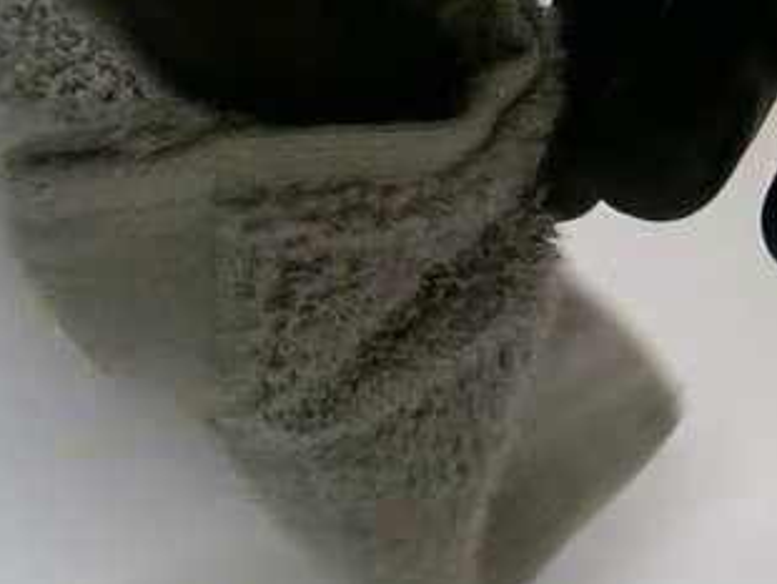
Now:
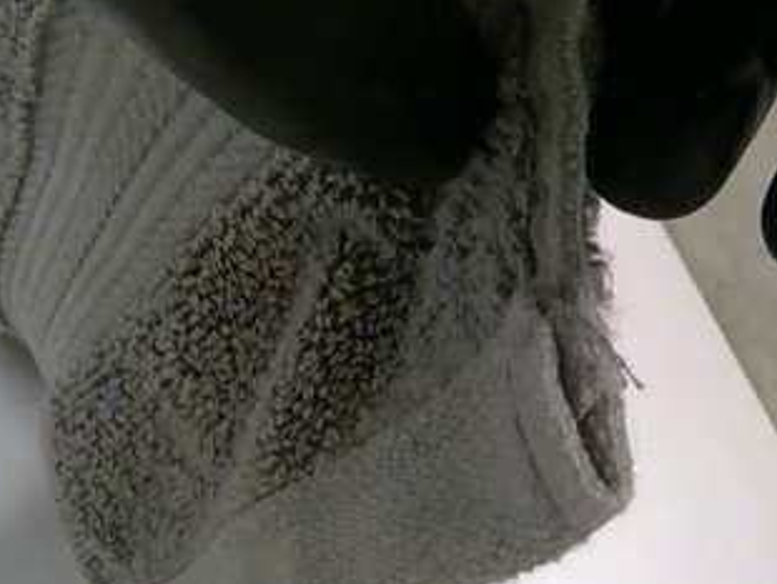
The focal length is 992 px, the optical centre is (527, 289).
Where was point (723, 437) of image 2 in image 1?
out of view
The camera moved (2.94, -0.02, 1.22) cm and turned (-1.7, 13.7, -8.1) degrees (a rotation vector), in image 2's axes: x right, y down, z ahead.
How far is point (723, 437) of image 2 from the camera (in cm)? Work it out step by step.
Match in image 1: out of view, so can't triangulate
Depth by eye ≈ 67.9 cm
